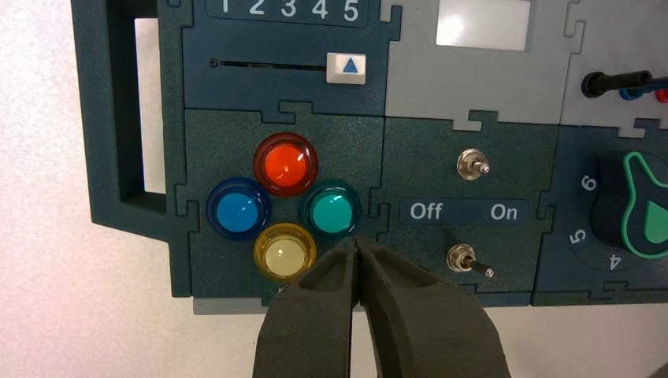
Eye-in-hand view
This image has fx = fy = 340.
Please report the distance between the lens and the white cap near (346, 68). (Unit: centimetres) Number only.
15
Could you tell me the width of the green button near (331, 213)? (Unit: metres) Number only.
0.03
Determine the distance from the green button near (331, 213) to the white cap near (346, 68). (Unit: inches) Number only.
3
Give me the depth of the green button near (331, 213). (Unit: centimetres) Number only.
17
